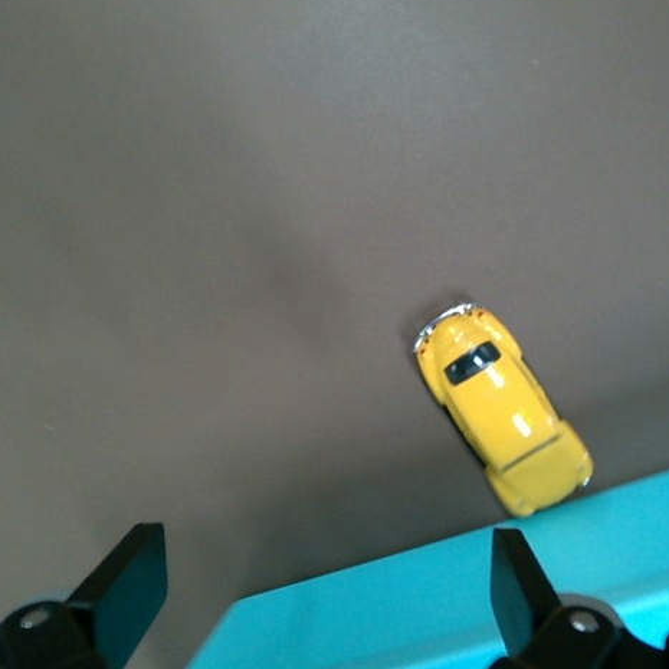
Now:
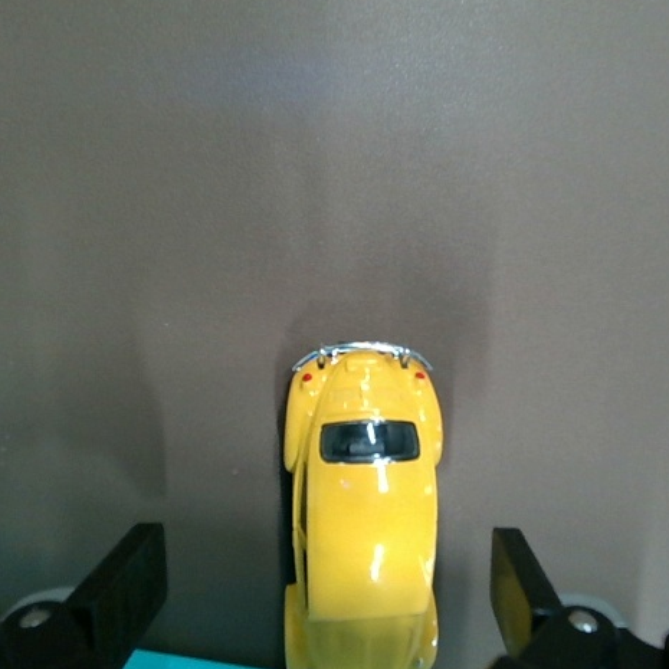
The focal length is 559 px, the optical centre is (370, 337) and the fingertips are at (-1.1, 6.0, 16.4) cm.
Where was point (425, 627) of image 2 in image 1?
[574, 449]
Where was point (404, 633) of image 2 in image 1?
[558, 455]
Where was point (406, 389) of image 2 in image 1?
[477, 325]
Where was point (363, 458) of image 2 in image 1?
[471, 372]
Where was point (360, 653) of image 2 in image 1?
[539, 478]
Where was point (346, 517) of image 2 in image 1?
[480, 406]
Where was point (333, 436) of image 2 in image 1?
[452, 371]
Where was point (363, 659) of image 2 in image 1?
[543, 480]
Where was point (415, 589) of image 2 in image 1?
[547, 428]
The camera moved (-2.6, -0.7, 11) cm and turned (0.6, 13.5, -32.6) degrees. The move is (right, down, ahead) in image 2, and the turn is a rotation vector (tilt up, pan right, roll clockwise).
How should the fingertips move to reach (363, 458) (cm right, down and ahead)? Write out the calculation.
Match in image 1: (471, 372)
Lens distortion: small
Without the rotation = (471, 372) rotated by (-0.6, -13.5, 32.6) degrees = (309, 389)
Shift in y = 389 − 458 = -69 px
Pixels from centre = 389 − 337 = 52 px
Depth = (focal length × move down − pixels from centre × move ahead) / shift = (559 × (-0.7) − 52 × 11) / (-69) = (-391.3 − 572) / (-69) = -963.3 / (-69) = 14.0 cm
Right of the camera = (x − centre x) × depth / focal length = (363 − 370) × 14.0 / 559 = -0.2 cm
Down from the camera = (y − centre y) × depth / focal length = (458 − 337) × 14.0 / 559 = 3.0 cm
From the fingertips = (right, down, depth) − fingertips = (-0.2, 3.0, 14.0) − (-1.1, 6.0, 16.4) = (0.9, -3.0, -2.4) cm
Between the fingers? no
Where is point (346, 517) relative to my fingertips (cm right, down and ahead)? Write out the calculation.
Match in image 1: (480, 406)
Lens distortion: small
Without the rotation = (480, 406) rotated by (-0.6, -13.5, 32.6) degrees = (298, 423)
Shift in y = 423 − 517 = -94 px
Pixels from centre = 423 − 337 = 86 px
Depth = (focal length × move down − pixels from centre × move ahead) / shift = (559 × (-0.7) − 86 × 11) / (-94) = (-391.3 − 946) / (-94) = -1337.3 / (-94) = 14.2 cm
Right of the camera = (x − centre x) × depth / focal length = (346 − 370) × 14.2 / 559 = -0.6 cm
Down from the camera = (y − centre y) × depth / focal length = (517 − 337) × 14.2 / 559 = 4.6 cm
From the fingertips = (right, down, depth) − fingertips = (-0.6, 4.6, 14.2) − (-1.1, 6.0, 16.4) = (0.5, -1.4, -2.2) cm
Between the fingers? maybe
